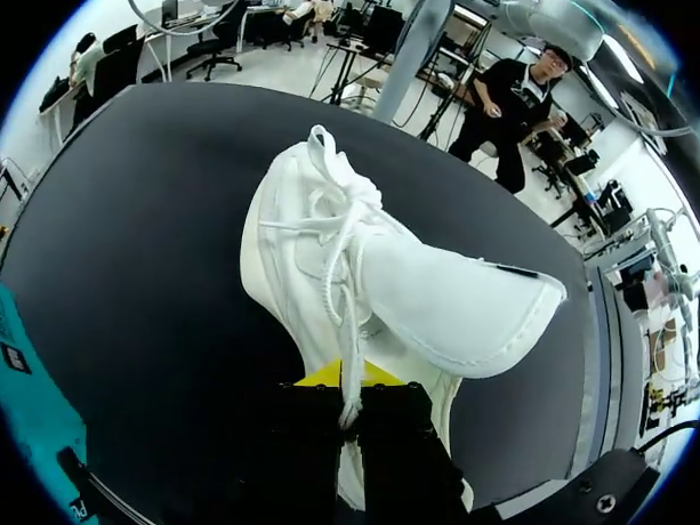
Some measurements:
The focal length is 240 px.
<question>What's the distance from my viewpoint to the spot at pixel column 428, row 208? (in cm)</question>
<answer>Depth: 37.0 centimetres.</answer>
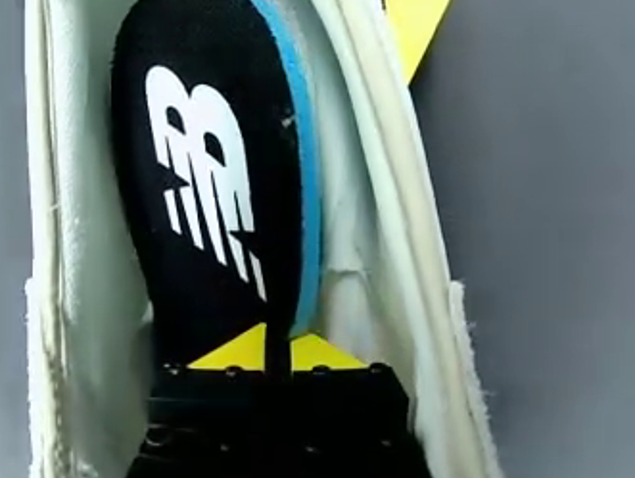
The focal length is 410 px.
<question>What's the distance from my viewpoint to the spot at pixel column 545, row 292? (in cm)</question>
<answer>Depth: 14.0 centimetres.</answer>
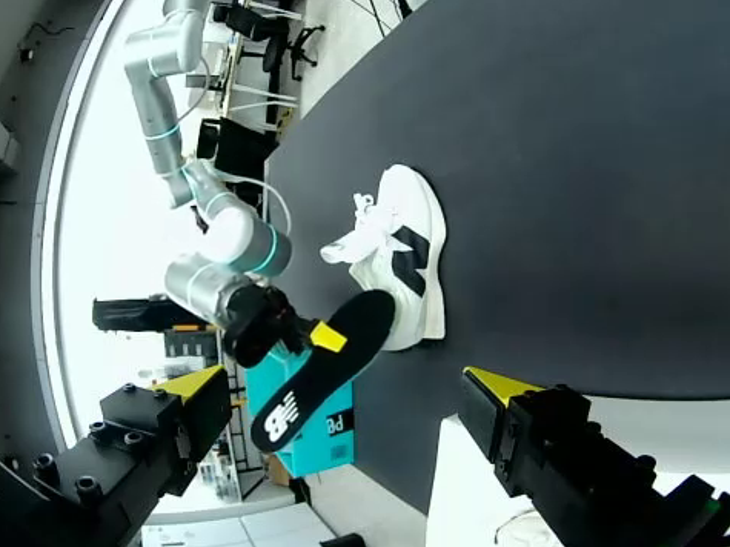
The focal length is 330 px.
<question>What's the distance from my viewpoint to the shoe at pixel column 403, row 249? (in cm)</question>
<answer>Depth: 46.2 centimetres.</answer>
